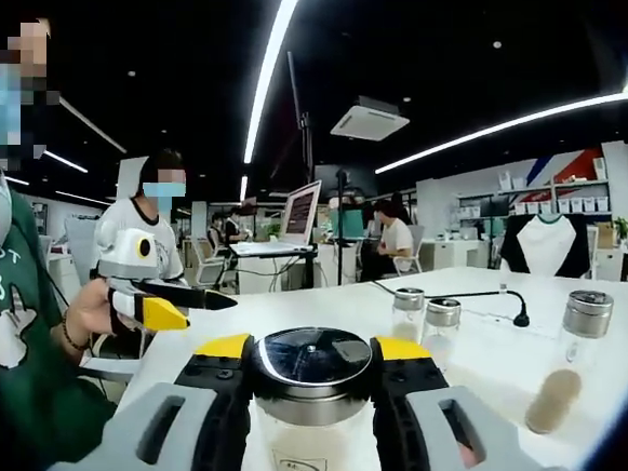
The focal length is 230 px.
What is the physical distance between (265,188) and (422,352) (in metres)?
5.313

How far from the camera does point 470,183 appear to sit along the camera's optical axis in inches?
175.49

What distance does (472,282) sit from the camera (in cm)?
63.5

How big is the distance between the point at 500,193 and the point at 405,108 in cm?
297.8

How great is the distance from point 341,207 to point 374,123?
1.786m

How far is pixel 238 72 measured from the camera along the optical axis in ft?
6.498

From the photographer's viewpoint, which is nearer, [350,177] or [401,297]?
[401,297]

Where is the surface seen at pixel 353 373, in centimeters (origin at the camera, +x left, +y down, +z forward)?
(-1.5, 5.1, 7.3)

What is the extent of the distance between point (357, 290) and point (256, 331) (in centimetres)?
37.4

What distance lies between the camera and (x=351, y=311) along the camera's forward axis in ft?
1.562

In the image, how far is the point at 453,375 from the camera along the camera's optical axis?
19.8 cm

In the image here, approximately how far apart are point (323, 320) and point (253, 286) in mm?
1704

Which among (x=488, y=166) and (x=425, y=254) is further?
(x=488, y=166)

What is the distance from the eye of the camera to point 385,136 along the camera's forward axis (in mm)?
3352

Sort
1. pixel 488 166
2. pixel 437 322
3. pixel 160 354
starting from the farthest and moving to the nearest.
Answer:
pixel 488 166
pixel 160 354
pixel 437 322

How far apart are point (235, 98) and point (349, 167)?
5.972ft

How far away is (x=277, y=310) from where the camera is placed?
0.481 m

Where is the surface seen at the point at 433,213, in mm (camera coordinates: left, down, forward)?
(-2966, -547, 5091)

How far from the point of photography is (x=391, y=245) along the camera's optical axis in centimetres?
231.3

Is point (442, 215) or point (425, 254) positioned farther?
point (442, 215)

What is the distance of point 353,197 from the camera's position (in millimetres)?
2155

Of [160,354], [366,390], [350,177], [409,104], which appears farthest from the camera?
[409,104]

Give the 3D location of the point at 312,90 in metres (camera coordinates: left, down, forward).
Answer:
(0.010, -1.798, 2.419)
